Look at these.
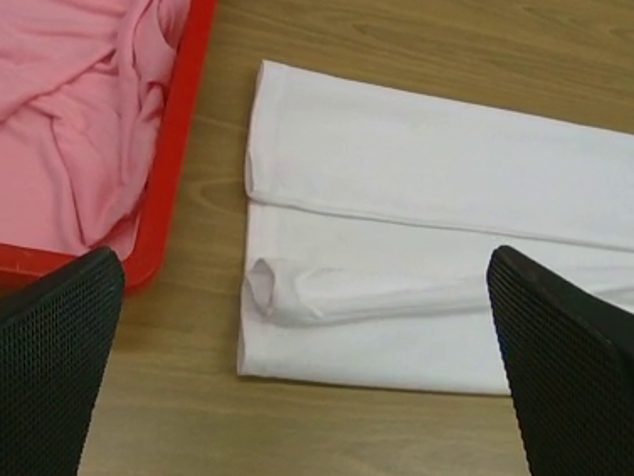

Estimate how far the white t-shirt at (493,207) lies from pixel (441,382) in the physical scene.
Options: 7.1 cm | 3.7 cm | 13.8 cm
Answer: 13.8 cm
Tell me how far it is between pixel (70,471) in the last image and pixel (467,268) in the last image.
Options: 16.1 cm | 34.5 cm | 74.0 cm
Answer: 34.5 cm
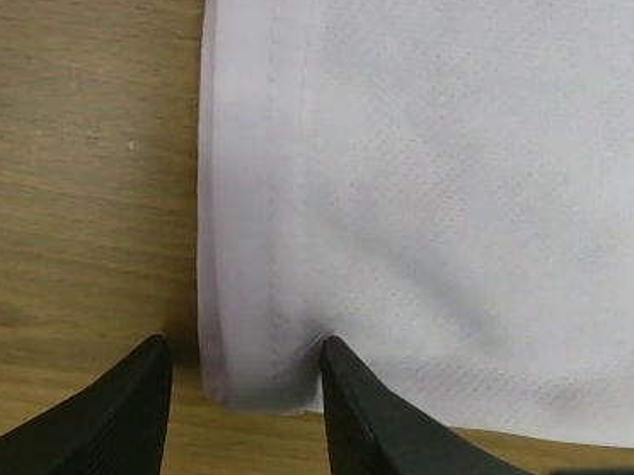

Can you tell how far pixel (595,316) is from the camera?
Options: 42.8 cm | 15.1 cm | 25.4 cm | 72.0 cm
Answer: 15.1 cm
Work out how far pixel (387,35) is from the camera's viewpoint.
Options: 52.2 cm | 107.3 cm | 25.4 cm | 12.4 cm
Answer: 12.4 cm
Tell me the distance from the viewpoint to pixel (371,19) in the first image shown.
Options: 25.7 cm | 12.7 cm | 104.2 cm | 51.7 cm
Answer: 51.7 cm
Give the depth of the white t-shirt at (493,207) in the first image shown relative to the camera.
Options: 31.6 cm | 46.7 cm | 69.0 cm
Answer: 46.7 cm
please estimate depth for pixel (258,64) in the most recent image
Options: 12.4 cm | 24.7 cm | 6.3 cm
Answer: 12.4 cm
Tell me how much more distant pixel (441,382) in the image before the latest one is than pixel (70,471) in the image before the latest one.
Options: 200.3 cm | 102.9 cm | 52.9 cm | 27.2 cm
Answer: 27.2 cm
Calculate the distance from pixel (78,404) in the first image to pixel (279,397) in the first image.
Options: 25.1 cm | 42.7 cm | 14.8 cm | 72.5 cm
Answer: 25.1 cm
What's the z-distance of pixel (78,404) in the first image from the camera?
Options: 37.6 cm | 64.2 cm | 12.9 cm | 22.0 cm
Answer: 12.9 cm
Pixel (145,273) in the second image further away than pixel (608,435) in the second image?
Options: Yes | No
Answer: No
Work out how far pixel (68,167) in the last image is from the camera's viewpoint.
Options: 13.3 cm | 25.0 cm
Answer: 13.3 cm
